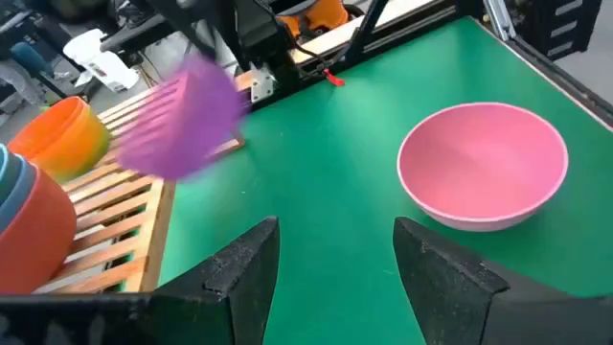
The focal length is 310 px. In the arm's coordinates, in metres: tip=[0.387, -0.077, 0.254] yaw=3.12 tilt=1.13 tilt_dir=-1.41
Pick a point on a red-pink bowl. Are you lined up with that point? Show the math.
Red-pink bowl: at (484, 153)
Spot straight below the gripper: below the picture
Error right in the picture ≈ 0.124 m
Error up in the picture ≈ 0.207 m
Picture right, in the arm's axes = (cos(yaw), sin(yaw)) = (cos(3.12), sin(3.12)) = (-1.000, 0.022)
Picture up, in the arm's axes = (-sin(yaw), cos(yaw)) = (-0.022, -1.000)
Move = error right * picture right + error up * picture up = 0.124 * (-1.000, 0.022) + 0.207 * (-0.022, -1.000) = (-0.129, -0.204) m
Target = tip + move = (0.387, -0.077) + (-0.129, -0.204) = (0.258, -0.281) m
Distance to move = sqrt((-0.129)^2 + (-0.204)^2) = 0.241 m
Lined up (within 0.02 m)? 0.241 >= 0.02, so no
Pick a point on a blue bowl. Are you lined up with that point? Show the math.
Blue bowl: at (11, 205)
Spot straight below the gripper: below the picture
Error right in the picture ≈ -0.265 m
Error up in the picture ≈ 0.088 m
Picture right, in the arm's axes = (cos(yaw), sin(yaw)) = (cos(3.12), sin(3.12)) = (-1.000, 0.022)
Picture up, in the arm's axes = (-sin(yaw), cos(yaw)) = (-0.022, -1.000)
Move = error right * picture right + error up * picture up = -0.265 * (-1.000, 0.022) + 0.088 * (-0.022, -1.000) = (0.263, -0.094) m
Target = tip + move = (0.387, -0.077) + (0.263, -0.094) = (0.650, -0.171) m
Distance to move = sqrt(0.263^2 + (-0.094)^2) = 0.279 m
Lined up (within 0.02 m)? 0.279 >= 0.02, so no
